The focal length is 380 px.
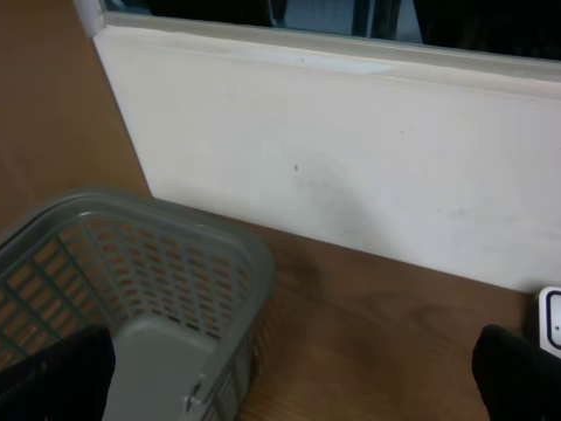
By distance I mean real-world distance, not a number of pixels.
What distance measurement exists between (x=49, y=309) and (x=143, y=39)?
417 mm

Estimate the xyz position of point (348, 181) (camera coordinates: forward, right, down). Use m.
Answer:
(0.637, 0.115, -0.048)

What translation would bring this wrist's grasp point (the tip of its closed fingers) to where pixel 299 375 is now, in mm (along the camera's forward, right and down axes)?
(479, 28, 218)

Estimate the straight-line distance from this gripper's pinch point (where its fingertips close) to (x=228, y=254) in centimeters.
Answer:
33.0

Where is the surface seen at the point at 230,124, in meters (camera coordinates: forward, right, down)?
(0.647, -0.084, -0.146)

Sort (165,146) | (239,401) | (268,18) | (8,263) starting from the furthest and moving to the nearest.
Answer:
(165,146)
(268,18)
(239,401)
(8,263)

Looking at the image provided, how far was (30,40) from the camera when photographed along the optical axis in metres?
0.53

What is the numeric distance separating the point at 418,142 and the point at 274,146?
0.772ft

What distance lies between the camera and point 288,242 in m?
0.77

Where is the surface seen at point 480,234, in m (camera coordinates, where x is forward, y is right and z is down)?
(0.608, 0.327, 0.039)

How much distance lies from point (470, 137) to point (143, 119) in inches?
22.11

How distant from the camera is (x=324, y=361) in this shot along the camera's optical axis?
1.931 ft

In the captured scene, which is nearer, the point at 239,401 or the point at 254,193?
the point at 239,401

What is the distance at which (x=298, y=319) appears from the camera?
0.64m

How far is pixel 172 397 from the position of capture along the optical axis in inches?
21.47

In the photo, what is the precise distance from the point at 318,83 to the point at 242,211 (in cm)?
34.4

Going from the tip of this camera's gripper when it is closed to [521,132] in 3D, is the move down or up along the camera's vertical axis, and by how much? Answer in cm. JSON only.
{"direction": "up", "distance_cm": 13.4}

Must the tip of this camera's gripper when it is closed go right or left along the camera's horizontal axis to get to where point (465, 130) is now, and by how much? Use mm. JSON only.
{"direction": "right", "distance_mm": 248}

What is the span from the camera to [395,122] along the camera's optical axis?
1.747 feet

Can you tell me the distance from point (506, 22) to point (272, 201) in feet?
1.52

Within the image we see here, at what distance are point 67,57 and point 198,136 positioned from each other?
23.0cm

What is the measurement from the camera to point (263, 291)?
35.3 cm

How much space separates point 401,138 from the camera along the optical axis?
0.55 m

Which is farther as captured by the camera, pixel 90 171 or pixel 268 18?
pixel 90 171

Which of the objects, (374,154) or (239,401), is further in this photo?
(374,154)

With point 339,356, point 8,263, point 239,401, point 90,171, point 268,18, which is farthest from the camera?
point 90,171

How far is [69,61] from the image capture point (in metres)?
0.59
